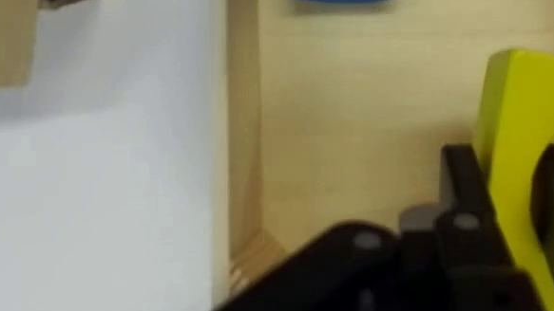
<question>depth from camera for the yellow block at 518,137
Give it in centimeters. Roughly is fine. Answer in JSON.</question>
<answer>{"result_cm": 15}</answer>
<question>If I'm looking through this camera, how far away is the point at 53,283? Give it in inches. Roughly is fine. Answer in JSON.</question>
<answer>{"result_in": 11}</answer>
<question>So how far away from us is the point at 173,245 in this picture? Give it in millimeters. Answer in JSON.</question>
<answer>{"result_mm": 271}</answer>
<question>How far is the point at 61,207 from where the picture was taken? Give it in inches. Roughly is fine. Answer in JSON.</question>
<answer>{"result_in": 11}</answer>
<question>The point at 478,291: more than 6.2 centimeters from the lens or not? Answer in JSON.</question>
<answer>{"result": true}</answer>
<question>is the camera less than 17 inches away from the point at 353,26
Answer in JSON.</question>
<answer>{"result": true}</answer>
